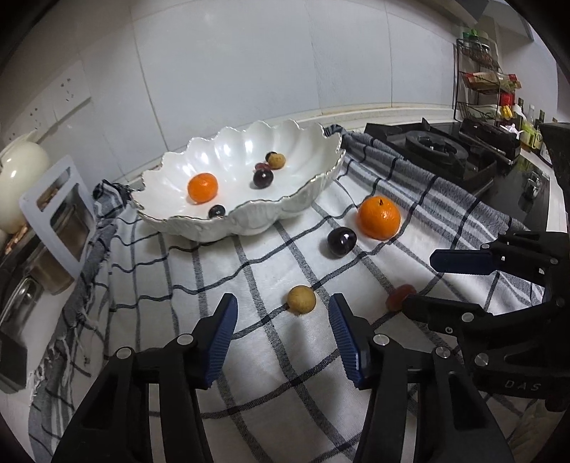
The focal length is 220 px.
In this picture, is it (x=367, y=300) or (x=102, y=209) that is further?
(x=102, y=209)

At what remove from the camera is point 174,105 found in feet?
0.99

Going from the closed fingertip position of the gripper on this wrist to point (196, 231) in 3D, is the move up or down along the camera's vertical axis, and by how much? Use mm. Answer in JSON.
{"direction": "up", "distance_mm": 44}

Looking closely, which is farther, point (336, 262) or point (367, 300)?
point (336, 262)

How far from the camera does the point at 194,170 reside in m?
0.33

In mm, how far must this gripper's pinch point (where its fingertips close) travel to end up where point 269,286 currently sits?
63

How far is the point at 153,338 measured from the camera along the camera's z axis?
16.4 cm

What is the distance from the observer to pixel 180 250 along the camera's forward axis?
0.773ft

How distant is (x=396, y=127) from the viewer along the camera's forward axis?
290mm

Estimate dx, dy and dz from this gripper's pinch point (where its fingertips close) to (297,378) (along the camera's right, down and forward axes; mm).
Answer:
(11, 61, 3)

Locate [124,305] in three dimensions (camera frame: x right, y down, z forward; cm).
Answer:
(-17.5, 7.0, 19.0)

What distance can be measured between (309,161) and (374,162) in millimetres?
101

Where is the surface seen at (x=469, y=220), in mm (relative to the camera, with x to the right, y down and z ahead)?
(221, -26, 189)

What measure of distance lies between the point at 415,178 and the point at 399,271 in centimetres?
13.7

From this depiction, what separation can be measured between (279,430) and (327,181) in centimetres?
22.6

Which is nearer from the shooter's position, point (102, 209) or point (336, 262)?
point (336, 262)

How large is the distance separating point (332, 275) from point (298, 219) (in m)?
0.09

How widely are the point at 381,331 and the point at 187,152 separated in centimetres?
37.7

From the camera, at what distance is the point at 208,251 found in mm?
234

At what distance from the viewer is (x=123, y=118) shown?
26.7cm

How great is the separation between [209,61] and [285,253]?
0.36 meters

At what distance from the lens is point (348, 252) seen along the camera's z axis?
0.20 m

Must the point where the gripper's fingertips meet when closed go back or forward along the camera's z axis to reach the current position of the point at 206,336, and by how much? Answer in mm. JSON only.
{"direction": "back", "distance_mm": 51}

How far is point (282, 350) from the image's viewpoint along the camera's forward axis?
15.0cm

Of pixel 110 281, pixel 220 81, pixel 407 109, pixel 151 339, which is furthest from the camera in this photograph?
pixel 407 109

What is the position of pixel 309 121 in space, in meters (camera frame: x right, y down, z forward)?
(0.057, -0.259, 0.422)

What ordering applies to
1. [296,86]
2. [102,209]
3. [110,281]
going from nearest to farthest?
[110,281] → [102,209] → [296,86]
